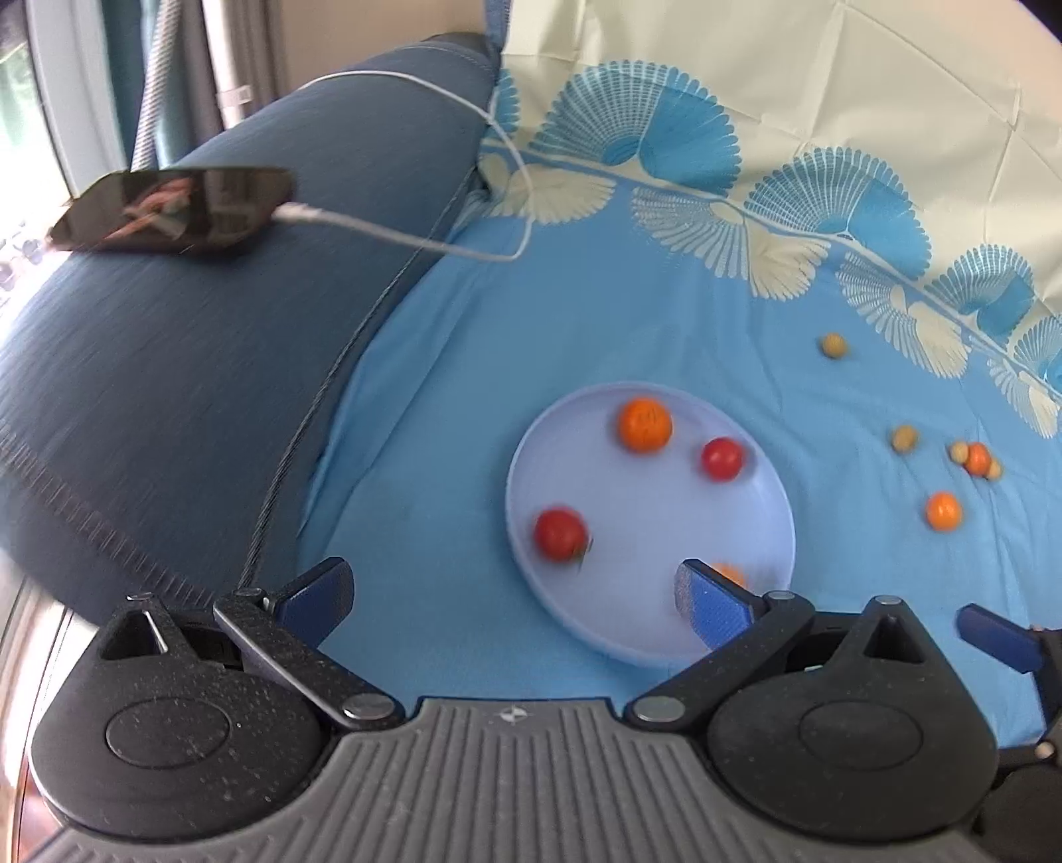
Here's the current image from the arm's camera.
Which direction word would guide someone correctly about where the phone is relative to the orange at (643, 427), left or right?
(A) left (B) right
Answer:
(A) left
If they were matching objects, which would take up more pixels in this wrist-camera shot, the orange at (643, 427) or the phone?
(A) the orange (B) the phone
Answer:
(B) the phone
A point further along the ray from the phone past the orange at (643, 427) lies on which side of the orange at (643, 427), left or right?
(A) right (B) left
Answer:
(A) right
Rotate this image 180 degrees: would the phone then appear higher than the tomato at (562, 538)?
(A) yes (B) no
Answer:
(B) no
If a depth map placed the phone at the distance where the orange at (643, 427) really is, would the mapped distance for the phone be too low or too high?
(A) too low (B) too high
Answer:
(B) too high
